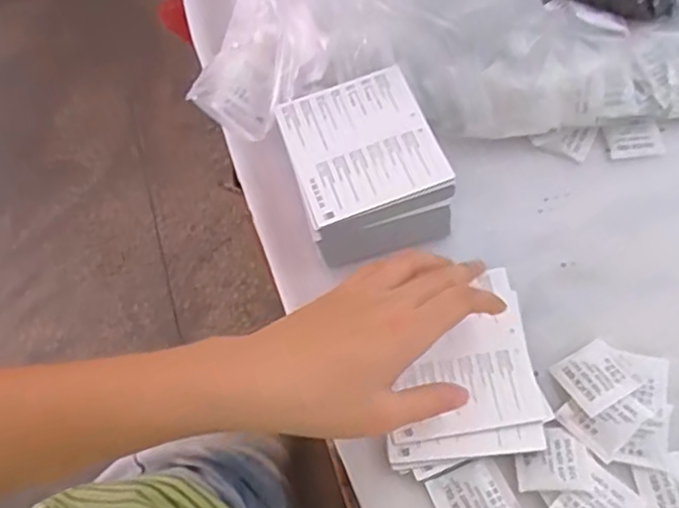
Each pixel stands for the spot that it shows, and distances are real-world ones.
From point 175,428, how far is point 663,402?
0.277 metres

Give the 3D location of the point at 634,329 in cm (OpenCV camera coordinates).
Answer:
(18.9, 4.9, 42.4)

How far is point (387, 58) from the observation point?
463 millimetres

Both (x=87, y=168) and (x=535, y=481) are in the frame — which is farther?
(x=87, y=168)

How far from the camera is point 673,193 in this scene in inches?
18.10

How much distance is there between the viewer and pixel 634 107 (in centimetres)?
47.1

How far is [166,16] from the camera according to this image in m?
1.078

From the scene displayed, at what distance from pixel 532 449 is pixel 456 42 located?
26.3 cm

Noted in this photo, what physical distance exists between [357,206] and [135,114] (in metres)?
1.364

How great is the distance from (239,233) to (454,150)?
946mm

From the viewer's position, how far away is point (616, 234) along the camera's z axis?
0.451 m

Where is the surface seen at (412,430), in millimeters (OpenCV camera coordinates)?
(43, 103, 393)

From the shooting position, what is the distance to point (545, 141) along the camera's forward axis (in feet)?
1.577

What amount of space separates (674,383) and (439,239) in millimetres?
172

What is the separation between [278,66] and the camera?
48.2cm

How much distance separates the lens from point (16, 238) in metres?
1.510

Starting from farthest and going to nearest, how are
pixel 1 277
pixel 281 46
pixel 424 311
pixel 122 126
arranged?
pixel 122 126 > pixel 1 277 > pixel 281 46 > pixel 424 311

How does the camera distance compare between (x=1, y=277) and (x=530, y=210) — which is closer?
(x=530, y=210)

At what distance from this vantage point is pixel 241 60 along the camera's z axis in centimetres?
49.2

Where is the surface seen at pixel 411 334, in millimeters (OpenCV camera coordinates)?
(36, 40, 336)

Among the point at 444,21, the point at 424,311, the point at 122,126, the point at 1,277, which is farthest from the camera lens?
the point at 122,126

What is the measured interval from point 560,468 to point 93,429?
249 millimetres

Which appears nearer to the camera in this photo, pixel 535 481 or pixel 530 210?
pixel 535 481
